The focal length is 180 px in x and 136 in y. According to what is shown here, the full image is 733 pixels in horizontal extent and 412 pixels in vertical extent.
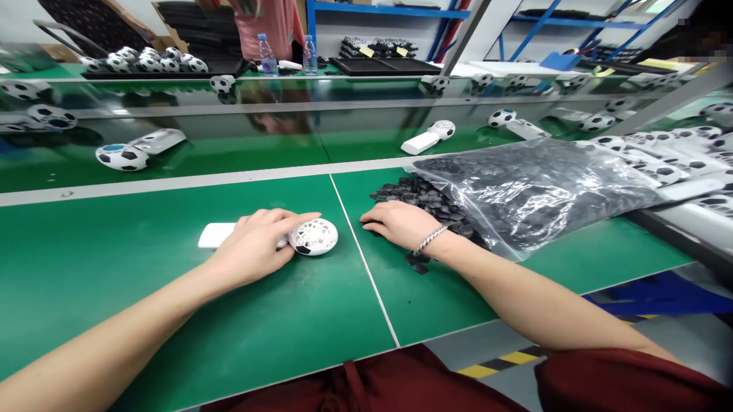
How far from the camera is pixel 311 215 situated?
227 mm

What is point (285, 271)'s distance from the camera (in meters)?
0.230

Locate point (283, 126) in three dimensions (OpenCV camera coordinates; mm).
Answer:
(-573, -733, 1176)

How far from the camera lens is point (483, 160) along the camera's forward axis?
36.6 cm

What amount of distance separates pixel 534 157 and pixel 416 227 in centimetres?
31.8

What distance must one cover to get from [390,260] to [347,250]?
2.49 inches

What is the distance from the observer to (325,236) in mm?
223

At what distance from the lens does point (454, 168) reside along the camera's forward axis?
35.6 cm

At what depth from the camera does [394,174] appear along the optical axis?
1.303 feet

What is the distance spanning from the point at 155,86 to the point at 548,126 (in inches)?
59.44

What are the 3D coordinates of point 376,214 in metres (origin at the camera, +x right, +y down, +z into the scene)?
(0.012, 0.014, 0.252)

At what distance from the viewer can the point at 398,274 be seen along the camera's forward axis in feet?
0.842

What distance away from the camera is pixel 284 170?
334mm

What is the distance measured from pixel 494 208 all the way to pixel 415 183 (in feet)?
0.427

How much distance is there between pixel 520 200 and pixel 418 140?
26.9 centimetres

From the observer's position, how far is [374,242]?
0.282 metres

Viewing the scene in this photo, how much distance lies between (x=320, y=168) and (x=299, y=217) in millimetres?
180

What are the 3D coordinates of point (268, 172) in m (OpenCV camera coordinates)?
(-0.188, -0.087, 0.326)
